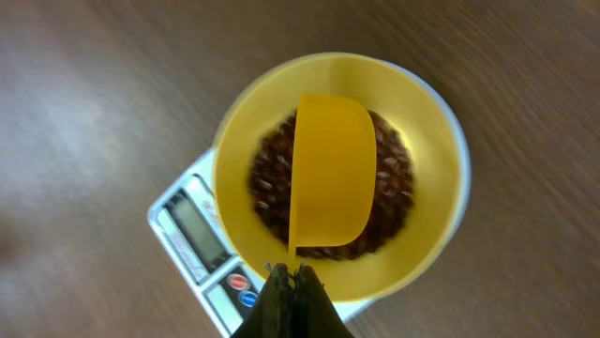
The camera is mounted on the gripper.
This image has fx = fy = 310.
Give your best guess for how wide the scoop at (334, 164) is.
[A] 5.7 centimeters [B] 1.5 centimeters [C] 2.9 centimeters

C

